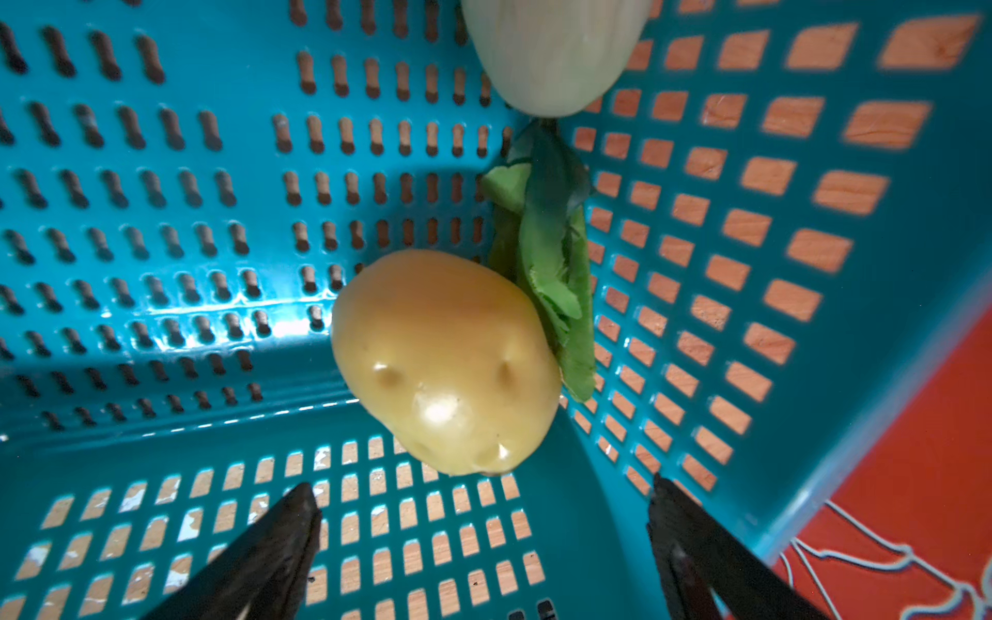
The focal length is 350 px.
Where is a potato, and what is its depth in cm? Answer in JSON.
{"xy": [442, 354], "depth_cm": 10.2}
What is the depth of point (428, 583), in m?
0.122
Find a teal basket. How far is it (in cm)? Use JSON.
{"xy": [235, 147], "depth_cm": 10.3}
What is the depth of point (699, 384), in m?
0.096
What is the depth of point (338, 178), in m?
0.114
